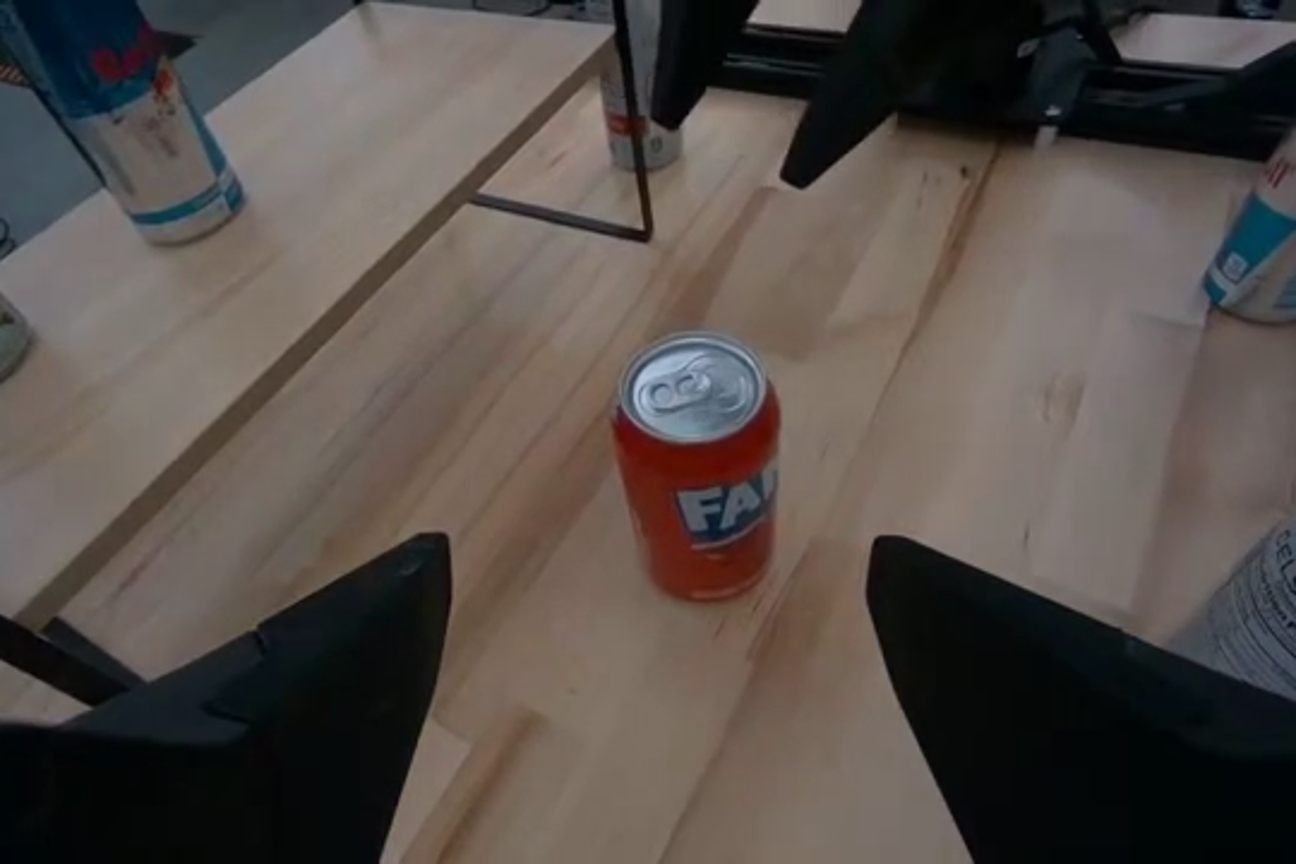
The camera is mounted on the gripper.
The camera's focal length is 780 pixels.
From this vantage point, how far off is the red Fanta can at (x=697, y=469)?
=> 28.0cm
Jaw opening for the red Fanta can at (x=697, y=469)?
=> 5.9cm
